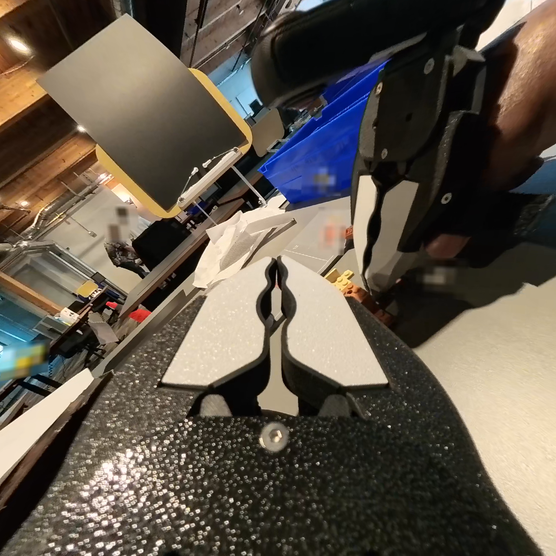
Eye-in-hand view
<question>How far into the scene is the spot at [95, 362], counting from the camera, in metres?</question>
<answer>4.173 m.</answer>
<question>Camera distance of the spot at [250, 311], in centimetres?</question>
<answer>8.7 cm or so.</answer>
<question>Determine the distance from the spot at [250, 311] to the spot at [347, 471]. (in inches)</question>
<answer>Estimated: 2.1 in.</answer>
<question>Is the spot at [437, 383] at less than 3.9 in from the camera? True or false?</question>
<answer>True</answer>
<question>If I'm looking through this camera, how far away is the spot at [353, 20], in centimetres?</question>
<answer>Maybe 9.6 cm.</answer>
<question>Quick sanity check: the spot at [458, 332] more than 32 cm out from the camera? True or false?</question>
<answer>False</answer>
